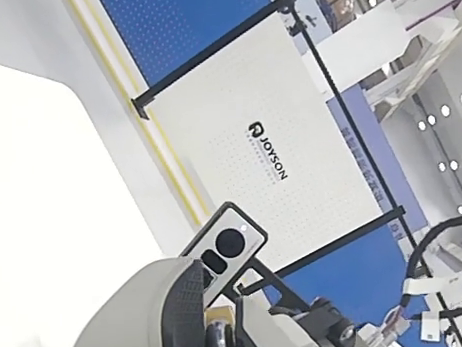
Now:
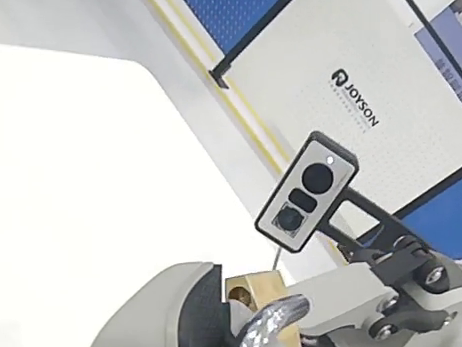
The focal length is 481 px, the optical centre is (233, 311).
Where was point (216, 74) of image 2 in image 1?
[138, 104]
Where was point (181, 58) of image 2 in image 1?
[106, 82]
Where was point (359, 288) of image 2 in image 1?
moved
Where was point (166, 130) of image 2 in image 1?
[88, 158]
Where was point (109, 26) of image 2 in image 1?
[35, 36]
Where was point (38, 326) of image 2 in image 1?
out of view
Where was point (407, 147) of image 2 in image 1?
[310, 203]
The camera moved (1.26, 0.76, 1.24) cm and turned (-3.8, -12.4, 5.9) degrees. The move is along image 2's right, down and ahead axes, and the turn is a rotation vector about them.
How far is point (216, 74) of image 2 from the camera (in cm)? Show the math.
Same point in image 1: (138, 104)
Lens distortion: small
Corrected for the turn = (138, 104) rotated by (3.8, 12.4, -5.9) degrees = (219, 76)
Parallax in x = 219 - 216 = 3 px, too small to triangulate
Depth by eye ≈ 318.6 cm
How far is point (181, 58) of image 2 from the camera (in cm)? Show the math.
Same point in image 1: (106, 82)
Lens distortion: small
Corrected for the turn = (106, 82) rotated by (3.8, 12.4, -5.9) degrees = (186, 60)
Parallax in x = 186 - 181 = 5 px, too small to triangulate
Depth by eye ≈ 292.4 cm
